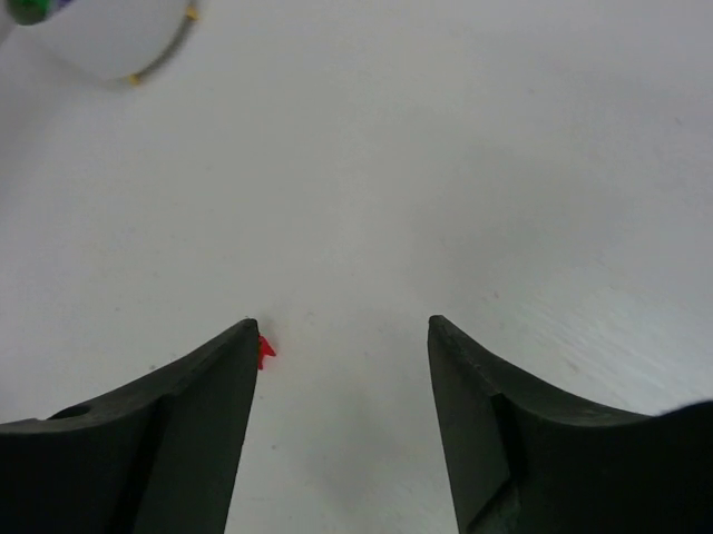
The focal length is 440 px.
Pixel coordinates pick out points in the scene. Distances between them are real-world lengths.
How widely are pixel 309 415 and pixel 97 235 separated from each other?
283 millimetres

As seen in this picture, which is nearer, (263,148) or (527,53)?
(527,53)

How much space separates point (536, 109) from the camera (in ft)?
0.94

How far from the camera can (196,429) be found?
0.304 ft

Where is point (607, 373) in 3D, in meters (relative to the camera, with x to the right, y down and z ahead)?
(0.135, 0.056, 0.236)

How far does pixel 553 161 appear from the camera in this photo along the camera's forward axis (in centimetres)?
27.4

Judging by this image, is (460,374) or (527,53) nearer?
(460,374)

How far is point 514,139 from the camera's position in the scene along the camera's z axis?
28.7 cm

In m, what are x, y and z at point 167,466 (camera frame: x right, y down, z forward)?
(-0.035, 0.036, 0.079)

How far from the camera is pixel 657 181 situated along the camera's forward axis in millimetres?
249

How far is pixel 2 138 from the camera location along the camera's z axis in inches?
20.80

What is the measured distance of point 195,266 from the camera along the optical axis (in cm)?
36.4

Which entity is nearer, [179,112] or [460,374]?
[460,374]

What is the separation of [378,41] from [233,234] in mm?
192

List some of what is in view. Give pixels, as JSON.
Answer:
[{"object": "loose red brick", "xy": [265, 352]}]

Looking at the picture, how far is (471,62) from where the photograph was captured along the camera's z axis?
312 mm

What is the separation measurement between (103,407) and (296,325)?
0.24 metres
